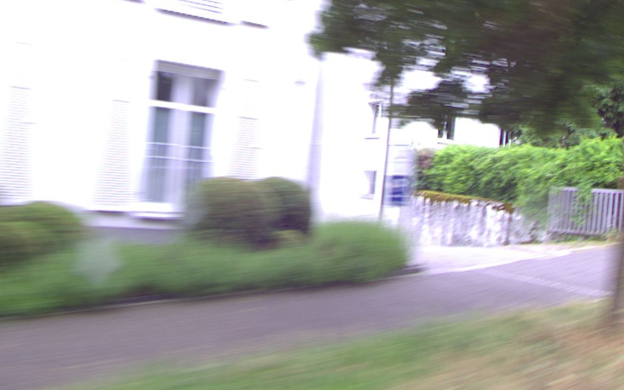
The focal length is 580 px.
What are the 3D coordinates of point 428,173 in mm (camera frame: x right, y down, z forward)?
(3918, -706, 19913)

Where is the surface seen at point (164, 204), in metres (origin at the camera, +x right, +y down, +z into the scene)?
(-2.33, 0.14, 8.95)

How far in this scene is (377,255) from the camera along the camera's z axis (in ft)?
25.1

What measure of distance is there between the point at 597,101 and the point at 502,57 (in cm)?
1234

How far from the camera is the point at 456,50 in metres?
7.44

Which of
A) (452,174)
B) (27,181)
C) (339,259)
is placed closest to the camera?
(339,259)

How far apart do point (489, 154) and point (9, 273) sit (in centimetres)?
1452

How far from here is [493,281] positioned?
778cm

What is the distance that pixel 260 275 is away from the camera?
6.54m

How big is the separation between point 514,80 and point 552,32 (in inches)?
44.8

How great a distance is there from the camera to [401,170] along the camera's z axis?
28.4 ft

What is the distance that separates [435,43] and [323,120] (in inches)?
141

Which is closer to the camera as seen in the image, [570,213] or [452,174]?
[570,213]

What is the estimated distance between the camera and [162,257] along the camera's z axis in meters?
6.23

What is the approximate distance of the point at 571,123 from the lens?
296 inches

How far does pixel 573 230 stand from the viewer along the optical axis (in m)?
14.6

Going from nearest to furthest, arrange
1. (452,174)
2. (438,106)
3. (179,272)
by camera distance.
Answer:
(179,272), (438,106), (452,174)

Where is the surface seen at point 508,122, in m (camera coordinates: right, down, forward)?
(2.43, -0.87, 7.39)

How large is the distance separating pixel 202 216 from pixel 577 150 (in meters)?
11.3

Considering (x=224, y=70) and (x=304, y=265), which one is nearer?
(x=304, y=265)

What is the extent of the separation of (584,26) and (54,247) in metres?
5.76

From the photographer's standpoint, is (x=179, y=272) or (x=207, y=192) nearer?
(x=179, y=272)

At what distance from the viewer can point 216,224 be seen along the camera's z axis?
7089 millimetres
